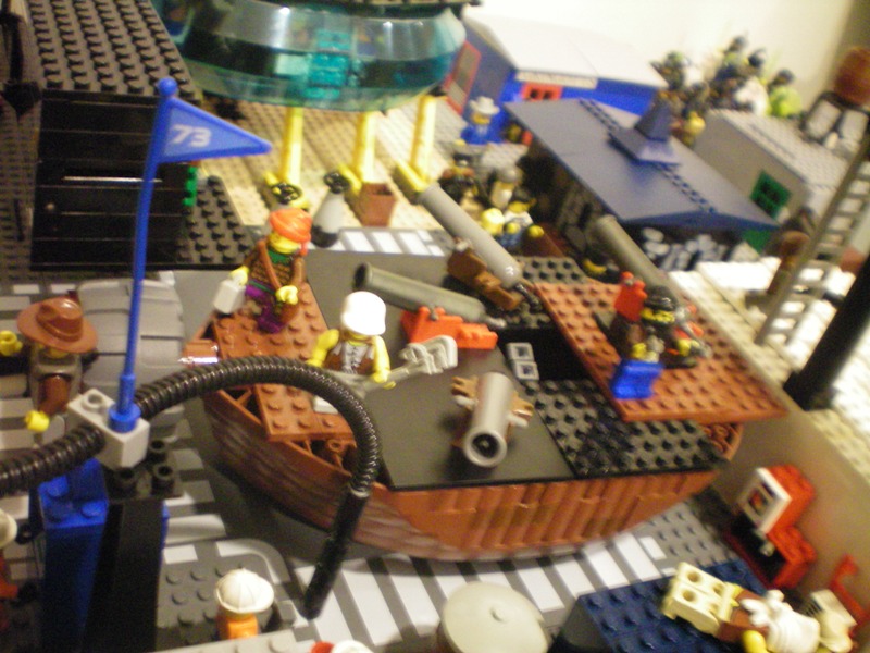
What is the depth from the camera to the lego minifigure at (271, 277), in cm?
31.1
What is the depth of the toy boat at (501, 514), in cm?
36.6
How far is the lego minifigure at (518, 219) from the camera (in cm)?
50.1
